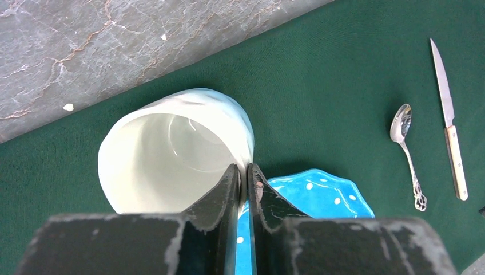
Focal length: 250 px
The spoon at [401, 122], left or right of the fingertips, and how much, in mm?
For the spoon at [401, 122]: 184 millimeters right.
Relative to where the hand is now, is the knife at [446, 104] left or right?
That's right.
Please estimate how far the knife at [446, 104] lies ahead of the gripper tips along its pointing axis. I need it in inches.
The knife at [446, 104] is 6.2 inches ahead.
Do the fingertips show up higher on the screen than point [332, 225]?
Yes.
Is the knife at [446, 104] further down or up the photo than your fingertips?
In the photo, the knife at [446, 104] appears further up.
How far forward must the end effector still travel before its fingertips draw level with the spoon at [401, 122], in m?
Around 0.114 meters forward.
